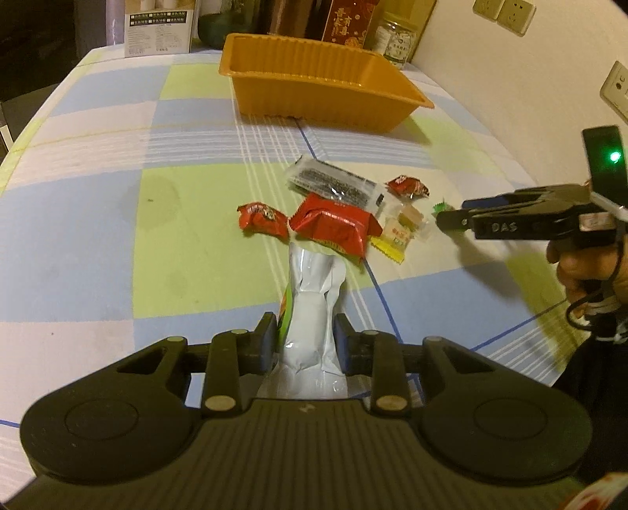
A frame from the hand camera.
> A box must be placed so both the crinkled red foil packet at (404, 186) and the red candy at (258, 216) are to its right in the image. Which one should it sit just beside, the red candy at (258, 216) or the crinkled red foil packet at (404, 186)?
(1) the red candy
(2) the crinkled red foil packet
(1)
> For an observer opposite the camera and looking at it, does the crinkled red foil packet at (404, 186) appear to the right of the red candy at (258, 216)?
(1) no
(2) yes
(1)
